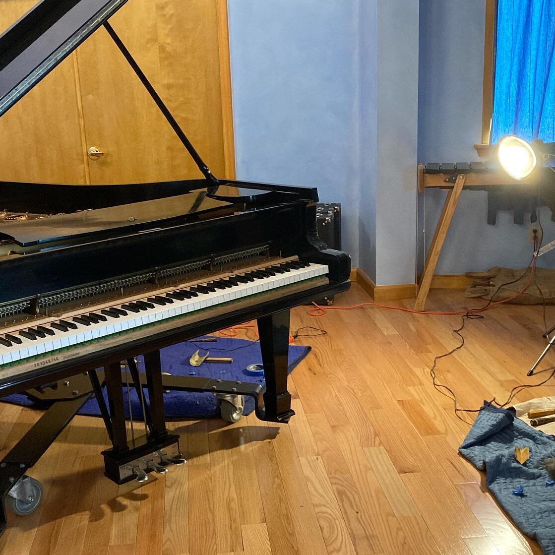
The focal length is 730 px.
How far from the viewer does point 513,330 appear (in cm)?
409

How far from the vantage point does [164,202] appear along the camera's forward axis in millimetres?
2737

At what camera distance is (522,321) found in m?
4.25

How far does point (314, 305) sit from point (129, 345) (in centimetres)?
267

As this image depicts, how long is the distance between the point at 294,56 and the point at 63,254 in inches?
126

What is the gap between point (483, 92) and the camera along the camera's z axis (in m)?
4.74

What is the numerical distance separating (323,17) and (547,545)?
3.71 metres

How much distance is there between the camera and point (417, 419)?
9.96 ft

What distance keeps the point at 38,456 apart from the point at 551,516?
1.70 m

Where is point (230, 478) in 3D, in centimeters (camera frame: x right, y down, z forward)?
(-17, 73, 261)

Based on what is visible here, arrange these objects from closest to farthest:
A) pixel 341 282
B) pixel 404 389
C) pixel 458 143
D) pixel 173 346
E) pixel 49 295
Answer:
pixel 49 295 < pixel 341 282 < pixel 404 389 < pixel 173 346 < pixel 458 143

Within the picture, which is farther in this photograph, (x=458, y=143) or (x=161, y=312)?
(x=458, y=143)

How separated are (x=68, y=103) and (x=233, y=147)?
117 centimetres

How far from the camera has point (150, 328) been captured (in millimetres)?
2173

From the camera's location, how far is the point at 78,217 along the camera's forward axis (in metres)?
2.52

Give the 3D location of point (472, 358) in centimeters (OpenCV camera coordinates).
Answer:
(98, 41, 369)

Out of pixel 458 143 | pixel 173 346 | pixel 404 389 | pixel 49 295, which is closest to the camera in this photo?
pixel 49 295

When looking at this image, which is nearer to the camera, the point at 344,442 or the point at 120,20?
the point at 344,442

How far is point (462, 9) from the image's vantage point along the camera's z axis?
465 cm

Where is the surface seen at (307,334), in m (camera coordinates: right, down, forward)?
(0.17, 0.32, 4.17)

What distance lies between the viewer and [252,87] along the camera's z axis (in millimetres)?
4946

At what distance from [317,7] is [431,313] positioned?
2131 millimetres
